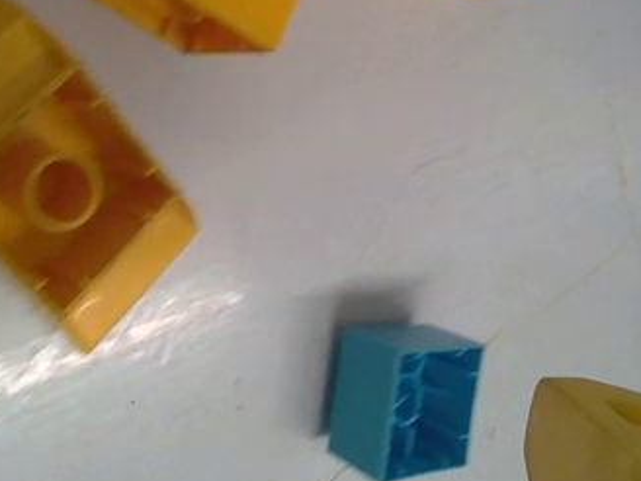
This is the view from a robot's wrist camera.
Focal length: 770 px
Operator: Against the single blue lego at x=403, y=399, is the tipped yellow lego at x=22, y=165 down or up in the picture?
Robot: up
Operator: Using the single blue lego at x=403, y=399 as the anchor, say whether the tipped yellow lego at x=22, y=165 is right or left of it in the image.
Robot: left
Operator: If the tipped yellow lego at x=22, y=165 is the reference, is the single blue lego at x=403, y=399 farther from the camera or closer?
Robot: farther
